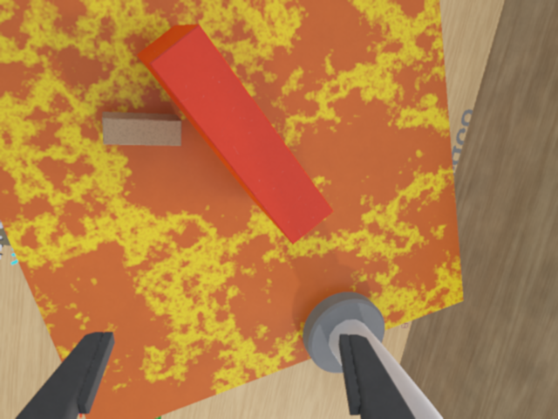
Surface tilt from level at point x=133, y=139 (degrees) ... 1 deg
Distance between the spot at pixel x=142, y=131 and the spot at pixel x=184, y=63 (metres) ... 0.106 meters
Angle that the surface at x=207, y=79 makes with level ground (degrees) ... 0 deg
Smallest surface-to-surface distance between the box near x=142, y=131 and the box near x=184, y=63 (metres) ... 0.005 meters
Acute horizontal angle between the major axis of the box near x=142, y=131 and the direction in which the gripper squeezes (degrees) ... 3 deg
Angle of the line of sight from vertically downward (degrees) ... 26 deg
